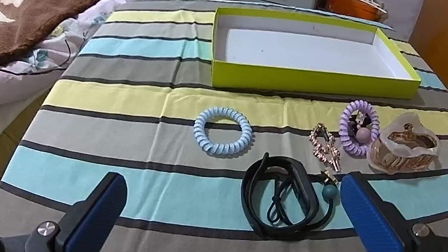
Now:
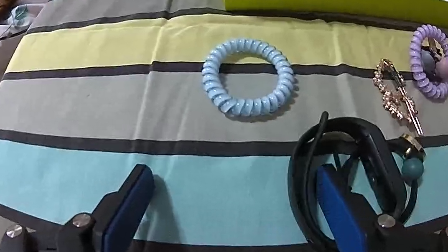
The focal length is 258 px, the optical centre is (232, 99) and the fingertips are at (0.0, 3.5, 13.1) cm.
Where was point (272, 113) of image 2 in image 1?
[235, 153]
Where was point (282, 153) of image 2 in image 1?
[240, 177]
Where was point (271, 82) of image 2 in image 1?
[237, 135]
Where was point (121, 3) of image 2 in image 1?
[138, 71]
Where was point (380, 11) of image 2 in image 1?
[326, 88]
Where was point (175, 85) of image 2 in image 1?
[176, 132]
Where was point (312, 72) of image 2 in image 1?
[265, 131]
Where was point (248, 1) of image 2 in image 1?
[228, 82]
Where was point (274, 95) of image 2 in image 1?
[238, 143]
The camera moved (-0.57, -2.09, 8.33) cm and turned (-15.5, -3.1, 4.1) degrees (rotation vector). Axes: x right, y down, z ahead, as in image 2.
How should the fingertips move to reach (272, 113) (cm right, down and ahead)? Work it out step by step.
In image 1: (235, 153)
Lens distortion: small
With the camera's turn undone = (235, 153) rotated by (15.5, 3.1, -4.1) degrees = (250, 82)
Parallax in y = 82 − 113 = -31 px
Pixels from centre = 82 − 99 = -17 px
Depth = (focal length × move down − pixels from centre × move ahead) / parallax = (258 × (-2.09) − (-17) × 8.33) / (-31) = (-539.22 − (-141.61)) / (-31) = -397.61 / (-31) = 12.8 cm
Right of the camera = (x − centre x) × depth / focal length = (272 − 232) × 12.8 / 258 = 2.0 cm
Down from the camera = (y − centre y) × depth / focal length = (113 − 99) × 12.8 / 258 = 0.7 cm
Offset = (right, down, depth) − fingertips = (2.0, 0.7, 12.8) − (0.0, 3.5, 13.1) = (2.0, -2.8, -0.3) cm
Between the fingers? no
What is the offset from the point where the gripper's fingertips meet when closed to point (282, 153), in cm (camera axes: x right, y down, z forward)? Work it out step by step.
In image 1: (240, 177)
Lens distortion: small
With the camera's turn undone = (240, 177) rotated by (15.5, 3.1, -4.1) degrees = (256, 104)
Parallax in y = 104 − 153 = -49 px
Pixels from centre = 104 − 99 = 5 px
Depth = (focal length × move down − pixels from centre × move ahead) / parallax = (258 × (-2.09) − 5 × 8.33) / (-49) = (-539.22 − 41.65) / (-49) = -580.87 / (-49) = 11.9 cm
Right of the camera = (x − centre x) × depth / focal length = (282 − 232) × 11.9 / 258 = 2.3 cm
Down from the camera = (y − centre y) × depth / focal length = (153 − 99) × 11.9 / 258 = 2.5 cm
Offset = (right, down, depth) − fingertips = (2.3, 2.5, 11.9) − (0.0, 3.5, 13.1) = (2.3, -1.0, -1.2) cm
Between the fingers? maybe
